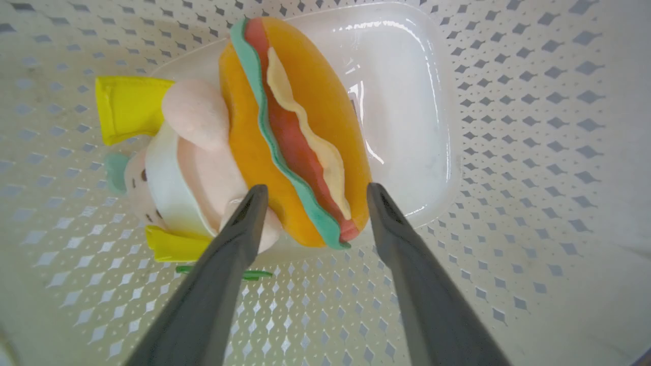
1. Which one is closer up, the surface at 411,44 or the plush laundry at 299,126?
The plush laundry at 299,126 is nearer.
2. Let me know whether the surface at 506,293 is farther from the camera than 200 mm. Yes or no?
no
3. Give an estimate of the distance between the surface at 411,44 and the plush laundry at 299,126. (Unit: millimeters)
Close to 129 mm.
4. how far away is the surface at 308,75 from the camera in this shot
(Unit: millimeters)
Estimated at 131 mm.
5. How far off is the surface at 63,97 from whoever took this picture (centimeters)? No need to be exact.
Roughly 13 cm.
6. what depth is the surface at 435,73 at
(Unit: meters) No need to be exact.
Roughly 0.19 m.
